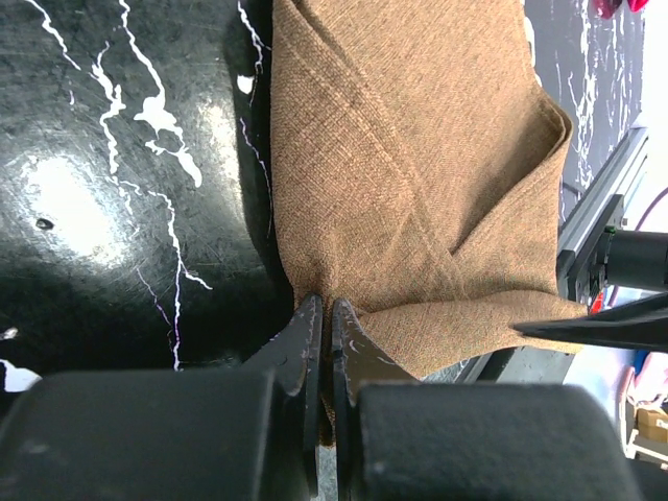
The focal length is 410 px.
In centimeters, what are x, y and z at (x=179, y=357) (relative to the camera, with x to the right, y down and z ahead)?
(-4.7, 3.1, 12.2)

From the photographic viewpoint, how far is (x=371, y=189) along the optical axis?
0.150 metres

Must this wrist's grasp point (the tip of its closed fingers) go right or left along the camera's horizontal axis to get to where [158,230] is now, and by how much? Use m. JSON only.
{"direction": "left", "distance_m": 0.048}

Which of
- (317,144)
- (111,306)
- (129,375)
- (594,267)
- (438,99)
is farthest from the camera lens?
(594,267)

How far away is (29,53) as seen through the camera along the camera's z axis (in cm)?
8.9

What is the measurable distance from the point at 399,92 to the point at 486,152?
0.087 m

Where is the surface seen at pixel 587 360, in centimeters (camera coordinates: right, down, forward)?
(29.5, 12.5, 47.3)

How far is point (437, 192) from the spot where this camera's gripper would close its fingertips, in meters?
0.088

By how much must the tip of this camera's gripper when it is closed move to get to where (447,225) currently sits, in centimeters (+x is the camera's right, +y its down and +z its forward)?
(5.9, -3.4, 5.9)

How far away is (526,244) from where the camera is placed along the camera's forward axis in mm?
261

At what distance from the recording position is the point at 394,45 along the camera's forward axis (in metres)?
0.170

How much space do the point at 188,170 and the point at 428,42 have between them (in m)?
0.133

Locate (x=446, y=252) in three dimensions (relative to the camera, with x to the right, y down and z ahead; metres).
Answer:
(0.055, -0.001, 0.202)

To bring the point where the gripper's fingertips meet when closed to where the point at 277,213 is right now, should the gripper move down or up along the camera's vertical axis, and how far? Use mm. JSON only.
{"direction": "up", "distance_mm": 33}

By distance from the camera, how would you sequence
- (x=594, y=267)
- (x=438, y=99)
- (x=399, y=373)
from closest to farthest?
(x=399, y=373) < (x=438, y=99) < (x=594, y=267)

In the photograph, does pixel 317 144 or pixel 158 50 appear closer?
pixel 158 50

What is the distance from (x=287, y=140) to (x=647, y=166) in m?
0.732

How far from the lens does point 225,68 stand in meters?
0.122

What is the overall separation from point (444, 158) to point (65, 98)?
162 mm

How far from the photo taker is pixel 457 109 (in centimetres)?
21.1

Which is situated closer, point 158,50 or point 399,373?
point 399,373

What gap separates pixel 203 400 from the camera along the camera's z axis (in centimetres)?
3.6

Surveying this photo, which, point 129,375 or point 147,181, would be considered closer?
point 129,375

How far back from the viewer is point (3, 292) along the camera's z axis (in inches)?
3.55

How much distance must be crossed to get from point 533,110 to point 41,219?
28.0 centimetres

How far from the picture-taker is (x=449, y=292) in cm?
20.8

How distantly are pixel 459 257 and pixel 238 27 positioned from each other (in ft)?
0.491
